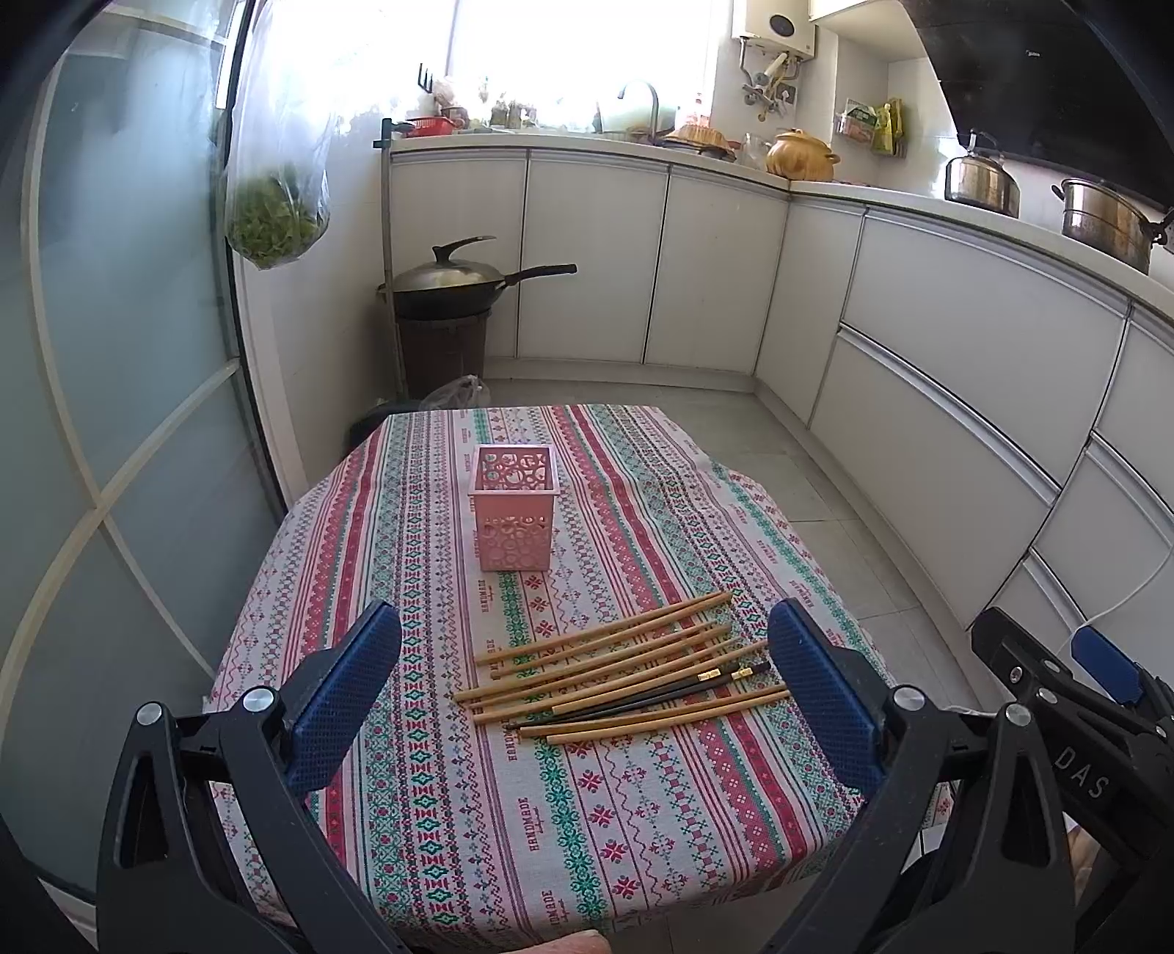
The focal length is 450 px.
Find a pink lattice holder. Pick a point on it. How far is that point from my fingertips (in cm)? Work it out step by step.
Where the fingertips would meet: pixel (586, 597), depth ≈ 13.1 cm
Pink lattice holder: pixel (515, 478), depth ≈ 44.1 cm
Ahead = object depth - fingertip depth = 44.1 - 13.1 = 31.0 cm
Right of the fingertips ≈ -7.0 cm
Down from the fingertips ≈ -3.5 cm
Straight-line distance = √(ahead² + right² + down²) = √(31.0² + (-7.0)² + (-3.5)²) = 32.0 cm
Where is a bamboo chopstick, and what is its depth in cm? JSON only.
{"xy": [723, 597], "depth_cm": 41.5}
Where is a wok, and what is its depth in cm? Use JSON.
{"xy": [450, 286], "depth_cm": 91.6}
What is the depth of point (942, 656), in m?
0.634
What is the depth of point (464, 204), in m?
1.063
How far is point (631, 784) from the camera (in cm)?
26.5
